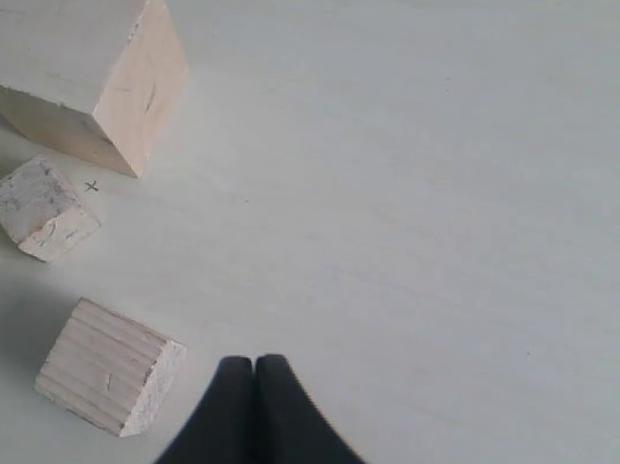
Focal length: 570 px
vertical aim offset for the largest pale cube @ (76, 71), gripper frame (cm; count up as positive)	5.3
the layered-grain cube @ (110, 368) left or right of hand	left
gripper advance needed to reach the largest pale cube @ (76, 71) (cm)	19.1
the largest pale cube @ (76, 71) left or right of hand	left
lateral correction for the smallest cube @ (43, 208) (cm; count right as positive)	-10.8
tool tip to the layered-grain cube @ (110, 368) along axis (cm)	13.3
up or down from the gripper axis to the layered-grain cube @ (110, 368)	down
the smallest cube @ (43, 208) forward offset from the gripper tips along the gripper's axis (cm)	19.4
